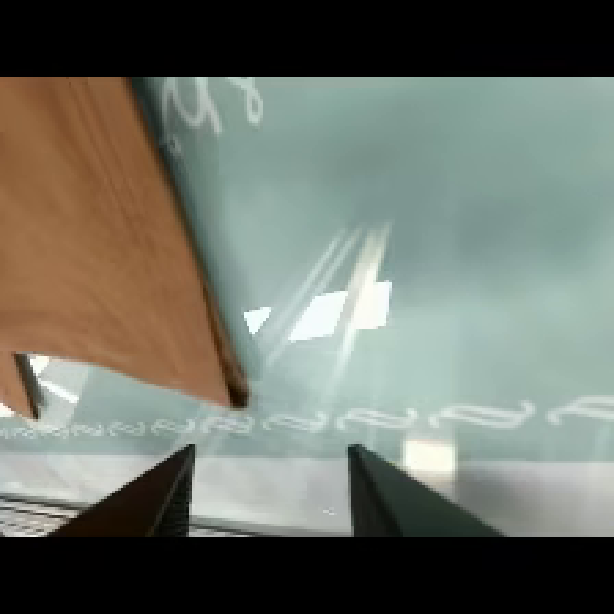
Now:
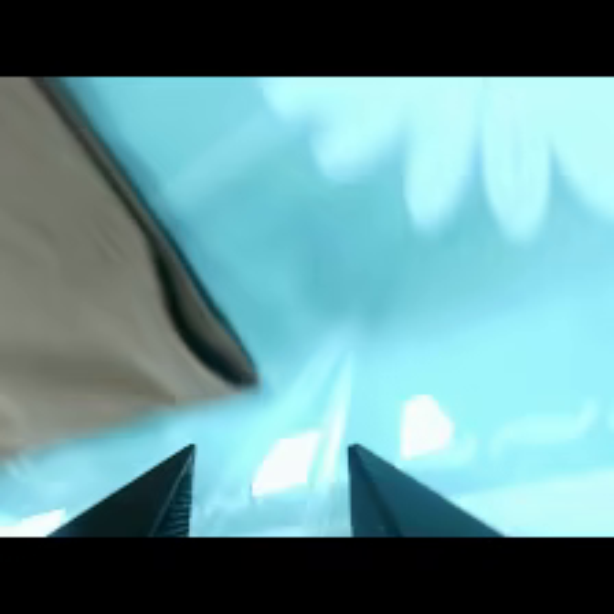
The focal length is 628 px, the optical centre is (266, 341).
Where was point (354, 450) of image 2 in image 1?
on the gripper
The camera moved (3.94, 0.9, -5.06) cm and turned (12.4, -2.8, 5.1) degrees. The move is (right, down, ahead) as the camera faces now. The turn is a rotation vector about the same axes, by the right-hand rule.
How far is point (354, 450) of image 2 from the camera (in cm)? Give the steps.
Same point in image 1: it moves with the camera, so can't triangulate
Depth ~ 19.0 cm
